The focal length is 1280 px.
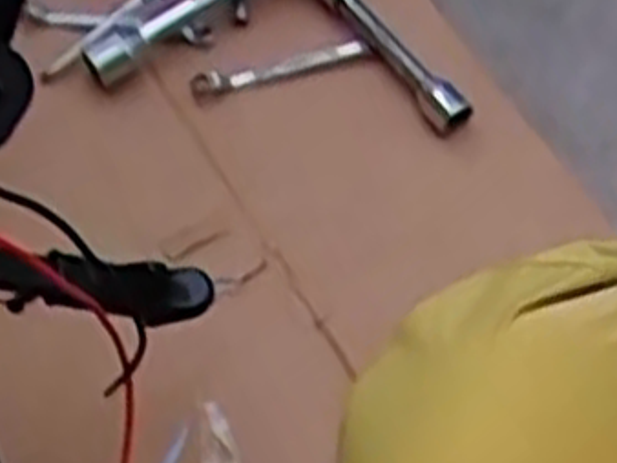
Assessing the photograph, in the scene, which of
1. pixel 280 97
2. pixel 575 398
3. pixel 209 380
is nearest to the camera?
pixel 575 398

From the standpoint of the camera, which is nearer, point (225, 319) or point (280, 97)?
point (225, 319)

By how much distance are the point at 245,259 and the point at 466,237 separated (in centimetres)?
14.6

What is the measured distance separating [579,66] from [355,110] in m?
0.167

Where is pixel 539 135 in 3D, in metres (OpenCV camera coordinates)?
(0.156, -0.065, 0.859)

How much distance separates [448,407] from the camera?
347 mm

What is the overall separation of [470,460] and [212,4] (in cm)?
59.8

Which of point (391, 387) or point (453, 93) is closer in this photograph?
point (391, 387)

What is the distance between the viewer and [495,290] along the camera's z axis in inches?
14.91

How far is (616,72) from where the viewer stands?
890 mm

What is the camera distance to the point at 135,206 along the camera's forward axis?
79.0cm

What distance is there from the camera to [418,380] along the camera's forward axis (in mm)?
357

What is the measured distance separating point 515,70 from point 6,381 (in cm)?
42.1

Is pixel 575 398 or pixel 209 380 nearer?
pixel 575 398

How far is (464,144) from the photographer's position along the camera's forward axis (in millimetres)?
850

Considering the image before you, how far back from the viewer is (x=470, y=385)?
349 mm

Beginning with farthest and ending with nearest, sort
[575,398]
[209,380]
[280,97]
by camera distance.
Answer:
[280,97], [209,380], [575,398]

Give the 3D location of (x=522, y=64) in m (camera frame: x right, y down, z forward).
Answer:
(0.150, -0.117, 0.889)

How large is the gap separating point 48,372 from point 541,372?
36.5cm

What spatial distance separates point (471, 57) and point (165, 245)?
0.258 meters

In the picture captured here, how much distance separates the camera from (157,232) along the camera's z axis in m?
0.790

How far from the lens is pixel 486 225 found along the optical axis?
0.839 meters

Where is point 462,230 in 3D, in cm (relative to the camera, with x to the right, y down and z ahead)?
(10.0, -0.1, 83.1)
